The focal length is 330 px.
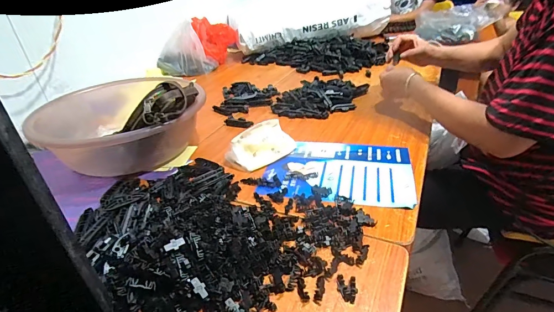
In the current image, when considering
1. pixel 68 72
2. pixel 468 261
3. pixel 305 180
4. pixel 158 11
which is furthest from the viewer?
pixel 158 11

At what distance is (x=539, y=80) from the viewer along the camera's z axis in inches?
20.88

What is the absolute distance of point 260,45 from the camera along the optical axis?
135.9 centimetres

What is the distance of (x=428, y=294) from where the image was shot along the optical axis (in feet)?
3.256

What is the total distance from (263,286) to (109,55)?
1.626 meters

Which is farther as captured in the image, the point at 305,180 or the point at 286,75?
the point at 286,75

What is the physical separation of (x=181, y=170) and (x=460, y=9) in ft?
4.281

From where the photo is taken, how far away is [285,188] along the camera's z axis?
59.6 cm

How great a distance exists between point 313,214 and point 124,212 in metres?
0.315

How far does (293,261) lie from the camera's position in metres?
0.452

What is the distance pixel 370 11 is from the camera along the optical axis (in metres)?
1.457

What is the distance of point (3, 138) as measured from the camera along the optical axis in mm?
272

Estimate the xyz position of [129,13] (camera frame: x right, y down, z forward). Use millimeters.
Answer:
(-785, -759, 1726)

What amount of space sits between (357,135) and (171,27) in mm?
1446

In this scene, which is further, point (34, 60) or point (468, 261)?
point (468, 261)

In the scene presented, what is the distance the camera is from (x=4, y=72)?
84.5cm

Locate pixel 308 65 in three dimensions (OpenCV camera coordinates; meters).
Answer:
(0.117, -0.341, 1.219)

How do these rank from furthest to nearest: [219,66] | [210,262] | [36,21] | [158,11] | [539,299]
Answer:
[158,11] → [219,66] → [36,21] → [539,299] → [210,262]

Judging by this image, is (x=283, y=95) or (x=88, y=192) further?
(x=283, y=95)

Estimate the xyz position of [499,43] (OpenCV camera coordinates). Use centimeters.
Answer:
(61.6, -31.0, 90.0)

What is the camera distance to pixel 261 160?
68.8 cm

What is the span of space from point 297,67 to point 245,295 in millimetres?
974

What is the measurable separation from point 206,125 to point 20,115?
51.8 centimetres
